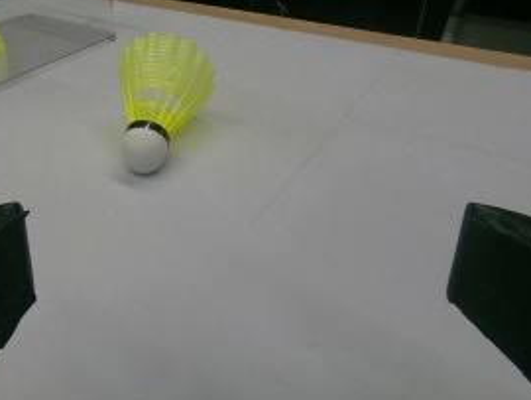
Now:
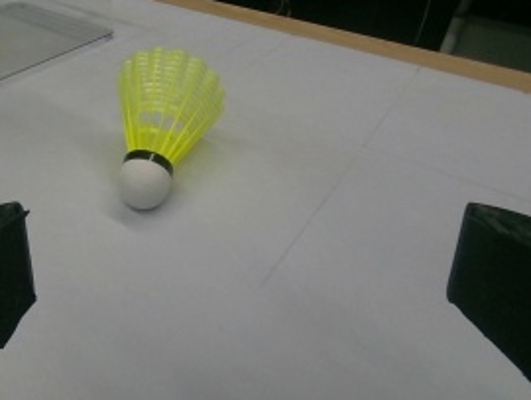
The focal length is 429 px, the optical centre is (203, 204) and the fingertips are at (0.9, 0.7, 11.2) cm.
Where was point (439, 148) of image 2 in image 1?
[417, 116]
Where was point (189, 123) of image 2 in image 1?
[183, 97]
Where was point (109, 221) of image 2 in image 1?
[113, 184]
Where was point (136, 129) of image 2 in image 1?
[136, 103]
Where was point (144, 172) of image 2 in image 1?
[144, 139]
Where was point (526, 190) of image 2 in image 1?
[504, 148]
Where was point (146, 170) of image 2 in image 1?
[146, 137]
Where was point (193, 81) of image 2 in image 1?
[185, 61]
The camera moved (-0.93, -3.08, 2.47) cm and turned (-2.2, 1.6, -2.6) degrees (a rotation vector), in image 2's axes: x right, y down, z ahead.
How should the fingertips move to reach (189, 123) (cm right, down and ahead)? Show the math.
In image 1: (183, 97)
Lens distortion: small
Corrected for the turn = (183, 97) rotated by (2.2, -1.6, 2.6) degrees = (176, 78)
Shift in y = 78 - 123 = -45 px
Pixels from centre = 78 - 204 = -126 px
Depth = (focal length * move down - pixels from centre * move ahead) / shift = (429 * (-3.08) - (-126) * 2.47) / (-45) = (-1321.32 - (-311.22)) / (-45) = -1010.1 / (-45) = 22.4 cm
Right of the camera = (x - centre x) * depth / focal length = (189 - 203) * 22.4 / 429 = -0.7 cm
Down from the camera = (y - centre y) * depth / focal length = (123 - 204) * 22.4 / 429 = -4.2 cm
From the fingertips = (right, down, depth) - fingertips = (-0.7, -4.2, 22.4) - (0.9, 0.7, 11.2) = (-1.6, -4.9, 11.2) cm
If I closed now, would that point be between the fingertips? no
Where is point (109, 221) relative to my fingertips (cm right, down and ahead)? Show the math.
In image 1: (113, 184)
Lens distortion: small
Corrected for the turn = (113, 184) rotated by (2.2, -1.6, 2.6) degrees = (102, 163)
Shift in y = 163 - 221 = -58 px
Pixels from centre = 163 - 204 = -41 px
Depth = (focal length * move down - pixels from centre * move ahead) / shift = (429 * (-3.08) - (-41) * 2.47) / (-58) = (-1321.32 - (-101.27)) / (-58) = -1220.05 / (-58) = 21.0 cm
Right of the camera = (x - centre x) * depth / focal length = (109 - 203) * 21.0 / 429 = -4.6 cm
Down from the camera = (y - centre y) * depth / focal length = (221 - 204) * 21.0 / 429 = 0.8 cm
From the fingertips = (right, down, depth) - fingertips = (-4.6, 0.8, 21.0) - (0.9, 0.7, 11.2) = (-5.5, 0.1, 9.8) cm
If I closed now, would that point be between the fingertips? no
